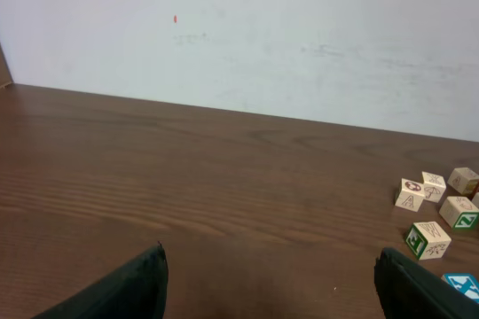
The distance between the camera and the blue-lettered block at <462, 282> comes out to 264 millimeters.
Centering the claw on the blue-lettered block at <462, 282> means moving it 176 millimeters right and 145 millimeters down.
